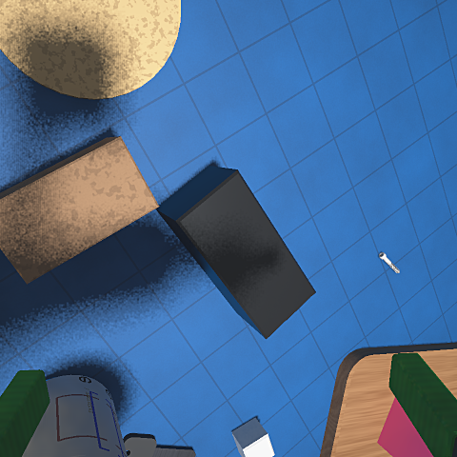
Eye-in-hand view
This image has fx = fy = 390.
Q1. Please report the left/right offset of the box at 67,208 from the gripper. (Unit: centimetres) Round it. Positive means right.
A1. -6

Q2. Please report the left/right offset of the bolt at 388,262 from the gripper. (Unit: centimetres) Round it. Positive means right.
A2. 13

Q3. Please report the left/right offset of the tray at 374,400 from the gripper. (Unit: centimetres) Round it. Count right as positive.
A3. 13

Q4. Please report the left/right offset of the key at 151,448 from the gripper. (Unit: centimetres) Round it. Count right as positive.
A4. -4

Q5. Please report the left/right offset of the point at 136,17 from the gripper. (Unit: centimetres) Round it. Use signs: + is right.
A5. -4

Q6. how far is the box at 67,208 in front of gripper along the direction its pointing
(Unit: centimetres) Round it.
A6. 6

